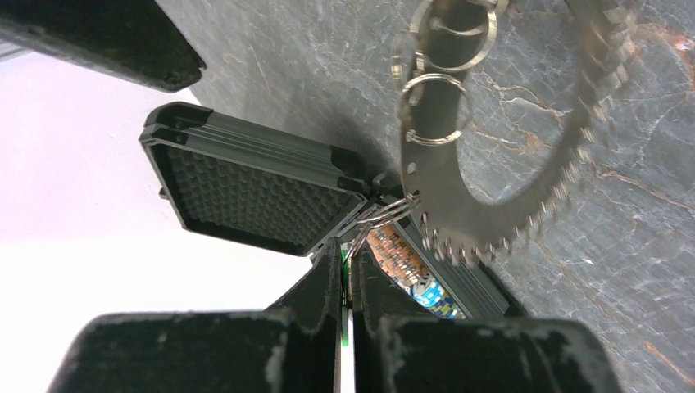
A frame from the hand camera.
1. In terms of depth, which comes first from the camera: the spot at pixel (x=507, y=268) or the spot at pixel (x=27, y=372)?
The spot at pixel (x=507, y=268)
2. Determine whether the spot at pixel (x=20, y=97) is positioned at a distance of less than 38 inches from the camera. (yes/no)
Yes
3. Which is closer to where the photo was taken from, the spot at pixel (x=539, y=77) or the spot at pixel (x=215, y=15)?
The spot at pixel (x=539, y=77)
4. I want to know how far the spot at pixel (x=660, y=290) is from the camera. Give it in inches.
9.4 inches
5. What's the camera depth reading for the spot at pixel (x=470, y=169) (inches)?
11.8 inches
